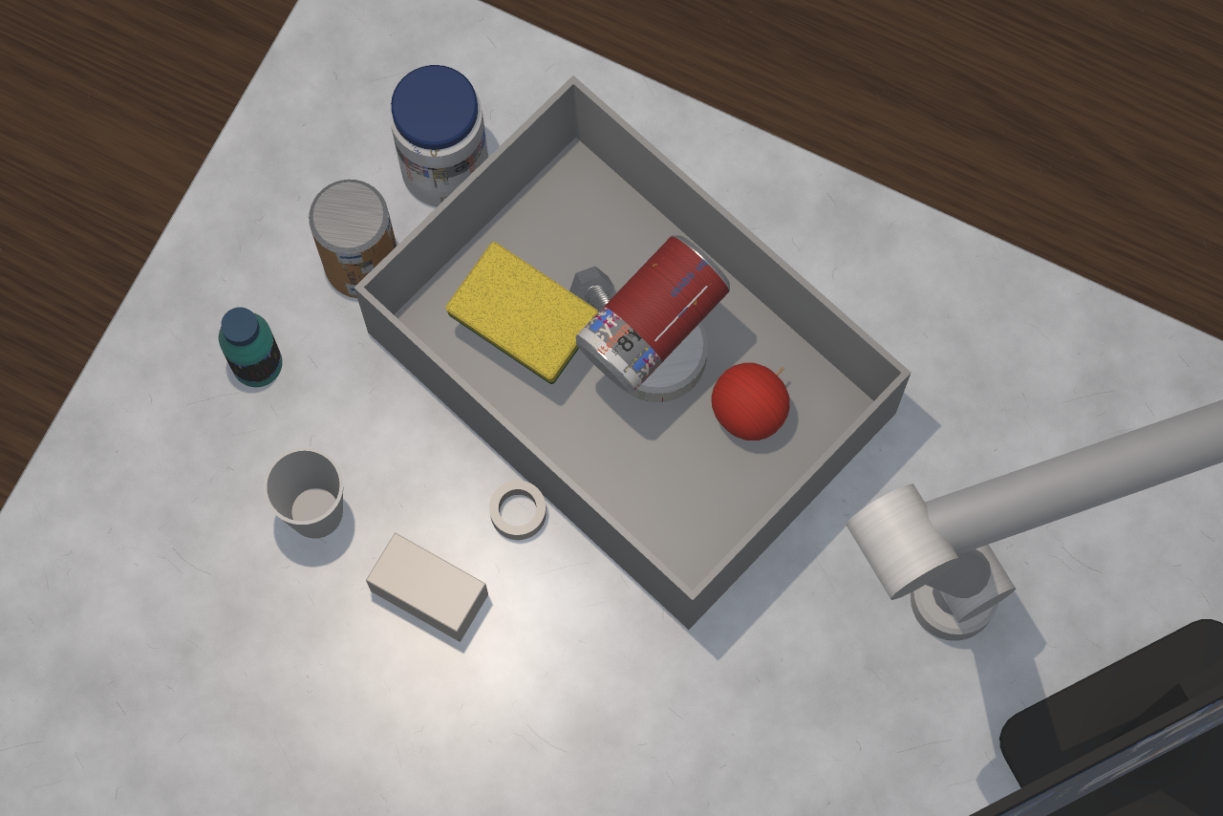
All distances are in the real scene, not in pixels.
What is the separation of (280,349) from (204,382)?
0.071m

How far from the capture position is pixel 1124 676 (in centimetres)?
210.2

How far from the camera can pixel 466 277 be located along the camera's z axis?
213.6cm

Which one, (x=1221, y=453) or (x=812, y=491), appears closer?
(x=1221, y=453)

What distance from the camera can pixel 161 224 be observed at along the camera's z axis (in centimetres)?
298.3

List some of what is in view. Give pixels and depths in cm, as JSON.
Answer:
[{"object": "bottle", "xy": [249, 347], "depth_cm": 210.1}]

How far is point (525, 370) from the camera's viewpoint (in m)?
2.185

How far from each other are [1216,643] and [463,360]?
0.677 metres

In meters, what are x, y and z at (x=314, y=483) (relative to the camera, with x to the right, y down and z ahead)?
(-0.250, 0.063, 2.143)

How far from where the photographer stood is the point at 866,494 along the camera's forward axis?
2156mm

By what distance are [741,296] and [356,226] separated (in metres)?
0.345

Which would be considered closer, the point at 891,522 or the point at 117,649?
the point at 891,522

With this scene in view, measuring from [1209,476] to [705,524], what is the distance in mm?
431

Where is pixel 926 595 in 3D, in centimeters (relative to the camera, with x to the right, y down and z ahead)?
(26.0, 15.5, 209.6)

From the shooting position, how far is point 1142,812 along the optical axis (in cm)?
207.0

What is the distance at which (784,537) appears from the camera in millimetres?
2146

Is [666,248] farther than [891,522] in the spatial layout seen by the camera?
Yes

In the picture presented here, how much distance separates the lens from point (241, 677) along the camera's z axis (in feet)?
6.935
